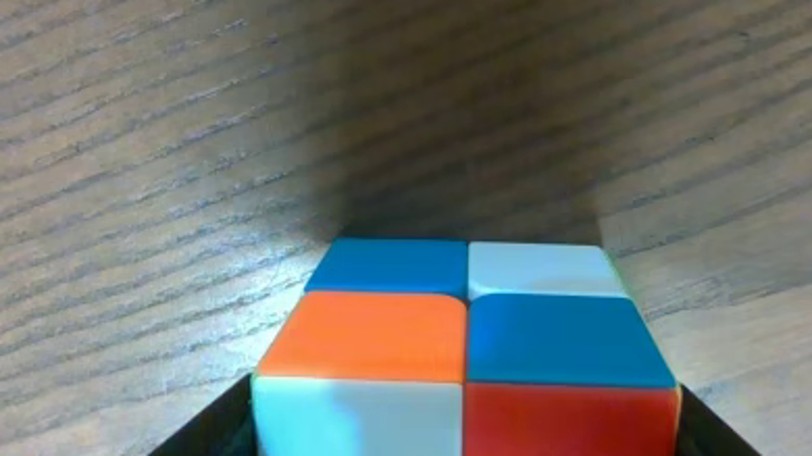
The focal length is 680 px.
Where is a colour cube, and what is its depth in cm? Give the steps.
Position in the image: (469, 388)
Endpoints: (254, 398), (677, 401)
Span in the image = √((677 − 254)² + (401 − 398)²) = 423 px
Actual span ≈ 4.7 cm
Distance from the camera = focal length × actual span ÷ span in the image = 680 × 4.7 ÷ 423 = 7.6 cm
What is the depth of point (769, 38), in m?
0.115
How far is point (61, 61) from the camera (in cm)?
11.9
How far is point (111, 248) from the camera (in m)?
0.127
